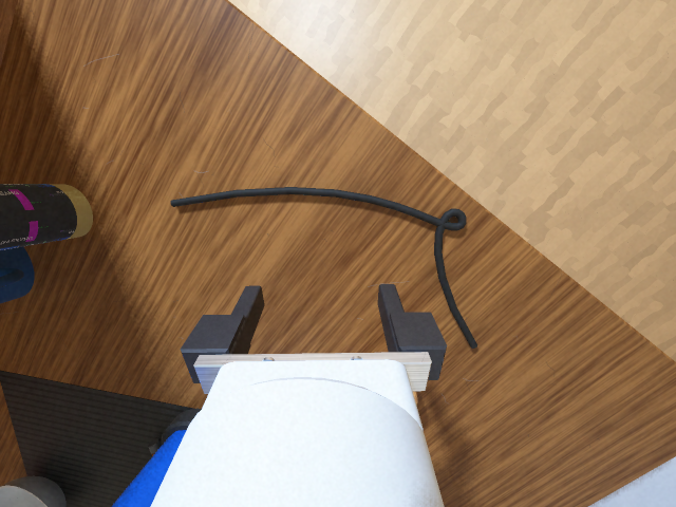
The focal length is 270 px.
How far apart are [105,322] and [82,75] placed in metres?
0.250

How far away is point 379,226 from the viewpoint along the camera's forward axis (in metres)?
0.234

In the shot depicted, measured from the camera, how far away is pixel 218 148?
0.238 meters

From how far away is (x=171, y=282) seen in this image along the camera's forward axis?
0.278 m

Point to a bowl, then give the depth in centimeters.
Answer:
[34,487], 35.8 centimeters

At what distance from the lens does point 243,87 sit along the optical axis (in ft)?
0.729

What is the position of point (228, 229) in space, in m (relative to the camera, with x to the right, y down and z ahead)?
(-0.105, -0.023, 0.255)

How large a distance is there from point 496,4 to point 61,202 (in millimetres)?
1172

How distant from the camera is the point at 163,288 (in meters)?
0.282

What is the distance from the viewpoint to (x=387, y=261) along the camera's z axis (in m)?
0.241

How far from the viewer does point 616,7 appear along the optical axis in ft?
2.548

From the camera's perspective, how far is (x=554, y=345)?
0.238 meters

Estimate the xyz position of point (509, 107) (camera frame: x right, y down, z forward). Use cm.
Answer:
(56.2, -47.9, 87.3)

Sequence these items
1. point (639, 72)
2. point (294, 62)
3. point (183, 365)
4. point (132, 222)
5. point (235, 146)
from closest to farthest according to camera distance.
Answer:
1. point (294, 62)
2. point (235, 146)
3. point (132, 222)
4. point (183, 365)
5. point (639, 72)

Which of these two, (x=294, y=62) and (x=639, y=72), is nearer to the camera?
(x=294, y=62)

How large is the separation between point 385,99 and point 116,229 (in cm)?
90.7

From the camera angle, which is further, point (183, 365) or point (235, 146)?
point (183, 365)

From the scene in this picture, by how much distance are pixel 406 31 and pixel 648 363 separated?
1.031m
